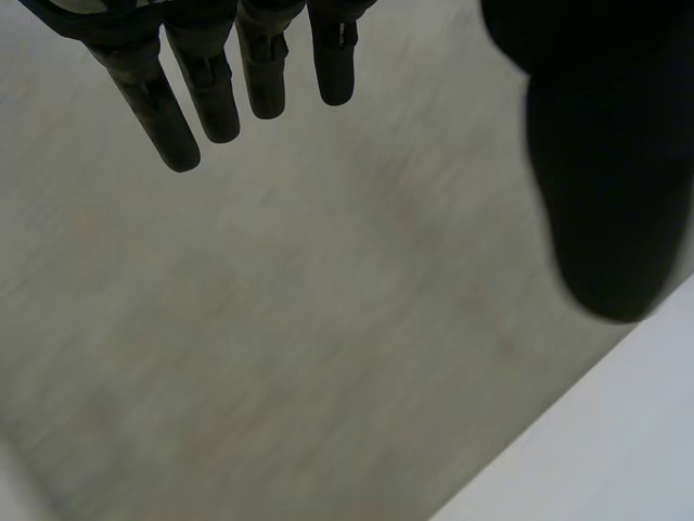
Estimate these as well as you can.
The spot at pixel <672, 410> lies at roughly 46.4 cm from the camera.
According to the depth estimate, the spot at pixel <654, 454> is 42.8 cm from the camera.
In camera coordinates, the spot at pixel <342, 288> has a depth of 60.0 cm.
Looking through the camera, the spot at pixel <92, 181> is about 56.0 cm away.
